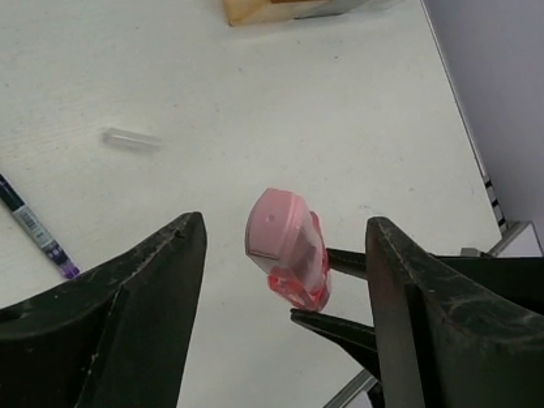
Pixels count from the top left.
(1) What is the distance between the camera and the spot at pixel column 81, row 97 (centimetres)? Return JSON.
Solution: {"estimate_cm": 37.5}
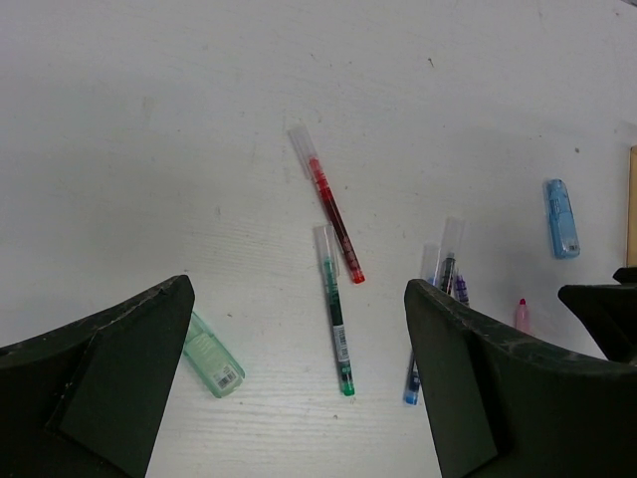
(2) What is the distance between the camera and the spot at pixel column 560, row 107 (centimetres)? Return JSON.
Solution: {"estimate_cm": 43.9}
